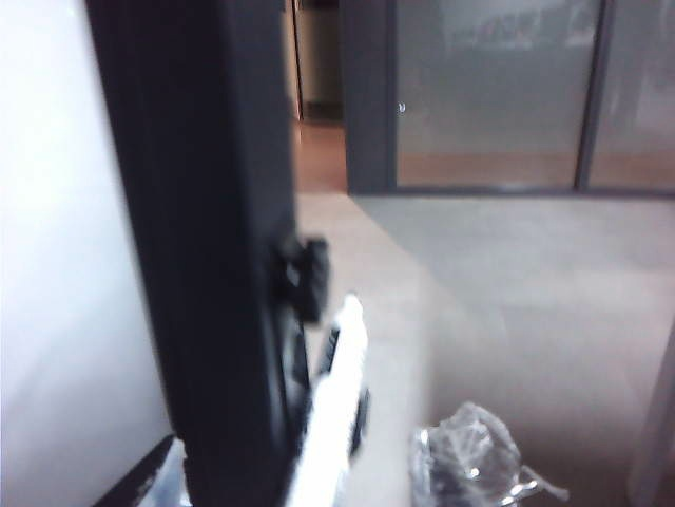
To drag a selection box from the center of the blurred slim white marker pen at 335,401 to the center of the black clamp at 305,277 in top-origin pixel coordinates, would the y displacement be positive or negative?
negative
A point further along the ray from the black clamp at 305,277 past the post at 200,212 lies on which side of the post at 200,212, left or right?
left
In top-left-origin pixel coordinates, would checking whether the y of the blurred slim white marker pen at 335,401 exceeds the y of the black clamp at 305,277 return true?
yes
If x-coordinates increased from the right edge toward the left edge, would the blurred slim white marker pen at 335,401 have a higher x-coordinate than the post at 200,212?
no
